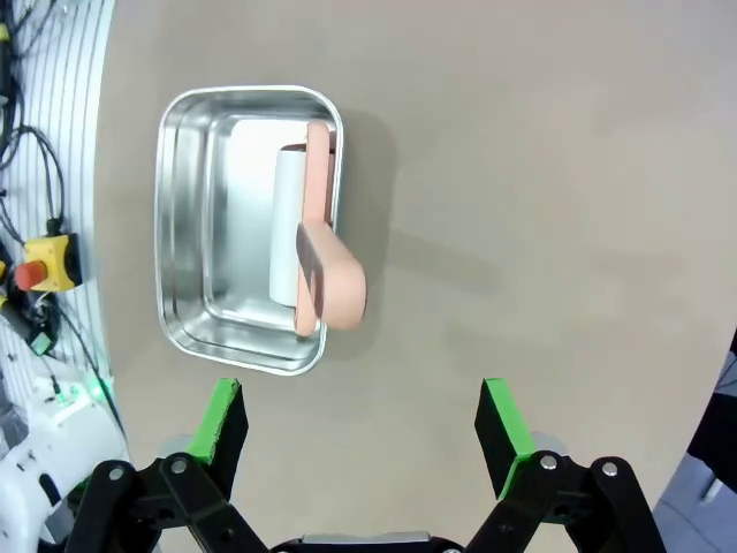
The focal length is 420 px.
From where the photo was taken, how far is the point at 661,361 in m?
0.286

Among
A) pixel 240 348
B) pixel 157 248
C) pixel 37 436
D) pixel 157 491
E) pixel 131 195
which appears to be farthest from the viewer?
pixel 37 436

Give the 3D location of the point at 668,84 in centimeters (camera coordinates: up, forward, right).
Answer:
(15.0, 23.0, 22.4)

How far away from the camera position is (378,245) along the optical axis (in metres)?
0.299

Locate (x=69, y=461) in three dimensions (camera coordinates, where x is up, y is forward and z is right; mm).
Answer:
(-273, 483, -462)

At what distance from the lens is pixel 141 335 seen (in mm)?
355

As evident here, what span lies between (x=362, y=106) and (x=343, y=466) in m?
0.302

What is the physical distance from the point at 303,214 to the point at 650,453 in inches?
14.56

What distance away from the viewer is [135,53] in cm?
28.4

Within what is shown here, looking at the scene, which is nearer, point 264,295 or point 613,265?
point 613,265

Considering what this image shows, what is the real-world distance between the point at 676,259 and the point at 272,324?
0.324 metres

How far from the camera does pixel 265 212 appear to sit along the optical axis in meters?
0.304

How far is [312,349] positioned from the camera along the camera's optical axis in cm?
27.7

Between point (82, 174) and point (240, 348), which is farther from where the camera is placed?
point (82, 174)

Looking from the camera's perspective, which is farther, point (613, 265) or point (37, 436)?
point (37, 436)

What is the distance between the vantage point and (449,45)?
25.3cm

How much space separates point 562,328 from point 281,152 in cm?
23.6

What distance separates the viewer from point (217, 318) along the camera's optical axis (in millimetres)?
323

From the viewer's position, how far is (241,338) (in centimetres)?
30.5

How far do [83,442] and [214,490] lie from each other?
2.096 feet

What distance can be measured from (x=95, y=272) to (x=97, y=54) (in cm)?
31.7

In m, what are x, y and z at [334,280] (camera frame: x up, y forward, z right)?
(0.001, 0.140, -0.012)

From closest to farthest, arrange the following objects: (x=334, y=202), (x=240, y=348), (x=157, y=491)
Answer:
(x=157, y=491) → (x=334, y=202) → (x=240, y=348)
